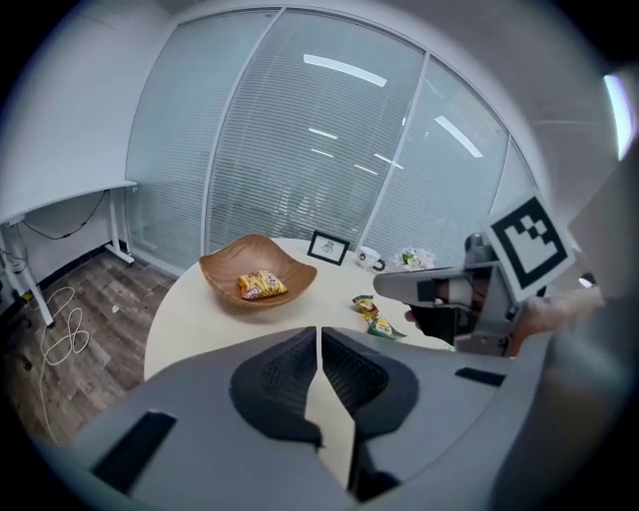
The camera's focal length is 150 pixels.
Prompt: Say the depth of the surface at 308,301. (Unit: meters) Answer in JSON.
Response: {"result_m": 0.371}

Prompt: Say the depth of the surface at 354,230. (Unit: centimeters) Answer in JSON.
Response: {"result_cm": 97.8}

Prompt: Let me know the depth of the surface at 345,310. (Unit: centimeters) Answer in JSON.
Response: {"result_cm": 38.4}

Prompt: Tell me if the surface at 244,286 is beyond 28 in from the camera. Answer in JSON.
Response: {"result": false}

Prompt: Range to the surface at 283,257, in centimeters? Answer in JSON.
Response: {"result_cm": 41.2}

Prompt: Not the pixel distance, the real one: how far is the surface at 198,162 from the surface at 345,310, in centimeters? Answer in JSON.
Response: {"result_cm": 121.7}

